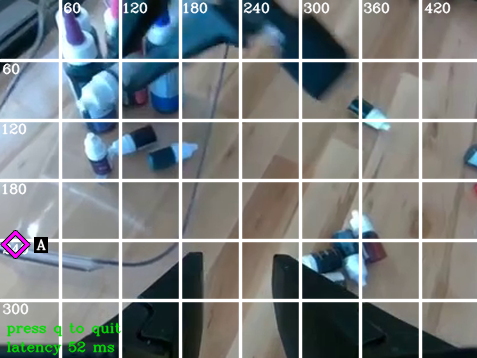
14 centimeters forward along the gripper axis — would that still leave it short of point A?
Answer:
yes
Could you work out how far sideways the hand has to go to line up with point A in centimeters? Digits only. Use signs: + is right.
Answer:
-18.1
